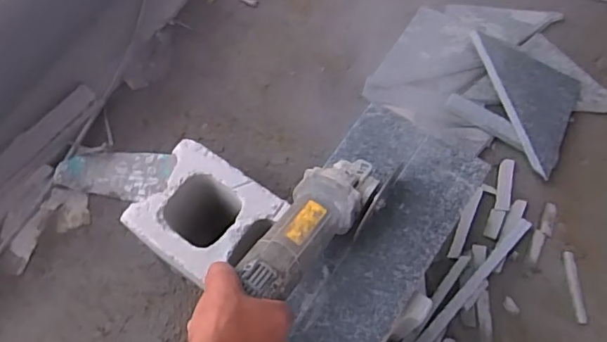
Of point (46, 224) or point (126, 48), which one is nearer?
point (46, 224)

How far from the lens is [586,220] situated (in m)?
0.853

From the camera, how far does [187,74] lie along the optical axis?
38.81 inches

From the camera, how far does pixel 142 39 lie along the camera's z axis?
3.275 ft

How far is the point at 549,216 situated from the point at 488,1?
42.2 cm

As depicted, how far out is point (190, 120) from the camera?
37.44 inches

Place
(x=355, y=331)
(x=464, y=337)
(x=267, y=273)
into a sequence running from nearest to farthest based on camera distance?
(x=267, y=273) < (x=355, y=331) < (x=464, y=337)

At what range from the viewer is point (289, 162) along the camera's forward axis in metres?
0.914

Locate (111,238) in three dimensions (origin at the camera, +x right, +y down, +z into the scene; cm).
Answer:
(-31.2, 11.0, 86.9)

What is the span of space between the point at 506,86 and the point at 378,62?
0.222 m

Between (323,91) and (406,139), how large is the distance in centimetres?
30.5

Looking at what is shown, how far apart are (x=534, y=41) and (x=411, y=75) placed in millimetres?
242

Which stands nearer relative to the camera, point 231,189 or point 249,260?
point 249,260

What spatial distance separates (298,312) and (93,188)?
46.7 cm

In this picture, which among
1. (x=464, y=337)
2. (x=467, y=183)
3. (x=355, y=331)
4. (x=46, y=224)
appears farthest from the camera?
(x=46, y=224)

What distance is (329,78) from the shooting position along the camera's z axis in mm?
967

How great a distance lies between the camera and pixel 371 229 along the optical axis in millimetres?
650

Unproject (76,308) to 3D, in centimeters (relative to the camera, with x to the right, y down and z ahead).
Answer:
(-35.2, 21.3, 82.8)

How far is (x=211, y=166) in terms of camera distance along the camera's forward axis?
0.709 m

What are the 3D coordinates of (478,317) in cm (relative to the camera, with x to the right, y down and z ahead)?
(26.4, 21.9, 80.4)

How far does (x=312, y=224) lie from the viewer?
55.9 cm

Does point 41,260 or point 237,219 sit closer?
point 237,219

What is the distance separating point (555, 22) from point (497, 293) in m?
0.522
